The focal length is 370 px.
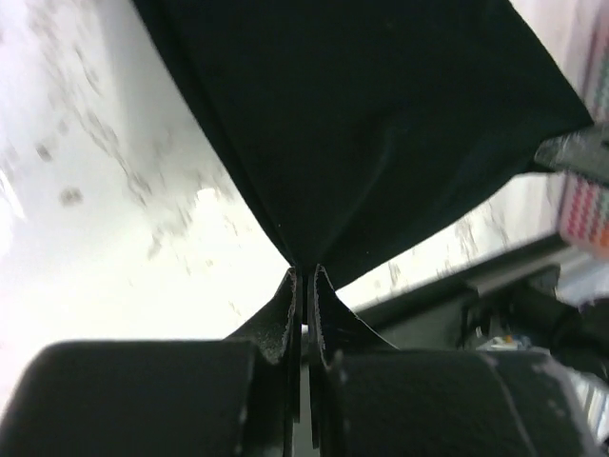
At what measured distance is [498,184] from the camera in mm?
242

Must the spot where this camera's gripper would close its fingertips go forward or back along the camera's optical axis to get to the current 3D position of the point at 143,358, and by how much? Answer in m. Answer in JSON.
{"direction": "back", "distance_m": 0.116}

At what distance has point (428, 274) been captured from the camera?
384 mm

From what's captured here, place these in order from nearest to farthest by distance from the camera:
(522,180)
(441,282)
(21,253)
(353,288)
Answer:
(21,253)
(353,288)
(441,282)
(522,180)

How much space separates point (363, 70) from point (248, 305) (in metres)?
0.183

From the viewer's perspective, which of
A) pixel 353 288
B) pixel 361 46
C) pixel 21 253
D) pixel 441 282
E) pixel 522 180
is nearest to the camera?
pixel 21 253

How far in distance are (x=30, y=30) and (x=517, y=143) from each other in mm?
275

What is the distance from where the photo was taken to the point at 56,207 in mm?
199

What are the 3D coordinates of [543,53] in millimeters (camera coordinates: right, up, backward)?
(157, 118, -247)

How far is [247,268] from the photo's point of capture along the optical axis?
27.1 centimetres

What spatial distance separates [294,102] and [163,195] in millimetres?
98

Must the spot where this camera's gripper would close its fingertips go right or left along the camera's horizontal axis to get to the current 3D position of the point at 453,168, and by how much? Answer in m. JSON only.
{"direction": "right", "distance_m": 0.094}

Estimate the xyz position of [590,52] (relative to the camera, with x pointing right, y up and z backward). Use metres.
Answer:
(0.325, 0.205, -0.427)

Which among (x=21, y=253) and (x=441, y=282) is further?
(x=441, y=282)

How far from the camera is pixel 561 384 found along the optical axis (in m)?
0.032

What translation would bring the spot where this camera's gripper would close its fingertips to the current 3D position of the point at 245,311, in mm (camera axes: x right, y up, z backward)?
(-46, -43, -132)

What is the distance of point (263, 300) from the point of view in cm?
28.6

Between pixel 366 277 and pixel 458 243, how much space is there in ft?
0.412

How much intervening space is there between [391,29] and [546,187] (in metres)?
0.337

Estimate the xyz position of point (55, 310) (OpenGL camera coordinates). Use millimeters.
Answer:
(-147, -47, -213)

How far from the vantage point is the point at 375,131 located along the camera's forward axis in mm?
232

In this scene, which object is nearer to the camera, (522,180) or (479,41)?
(479,41)

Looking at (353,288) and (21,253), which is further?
(353,288)

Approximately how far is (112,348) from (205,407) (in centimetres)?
1.1

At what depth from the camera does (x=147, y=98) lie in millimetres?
208

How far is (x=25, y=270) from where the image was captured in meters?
0.200

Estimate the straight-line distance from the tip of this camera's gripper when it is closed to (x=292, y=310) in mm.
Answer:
51
